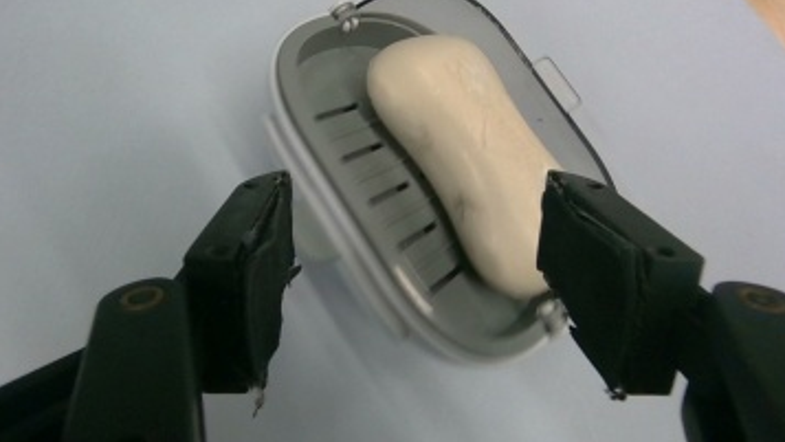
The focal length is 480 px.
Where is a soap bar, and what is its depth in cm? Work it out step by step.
Location: (451, 117)
Endpoints: (435, 188), (529, 128)
Size in the image = √((529 − 435)² + (188 − 128)²) = 112 px
True size ≈ 3.7 cm
Distance from the camera = focal length × true size / size in the image = 480 × 3.7 / 112 = 15.9 cm
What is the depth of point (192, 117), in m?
0.20
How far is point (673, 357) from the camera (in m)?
0.07
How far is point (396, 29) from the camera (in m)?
0.17
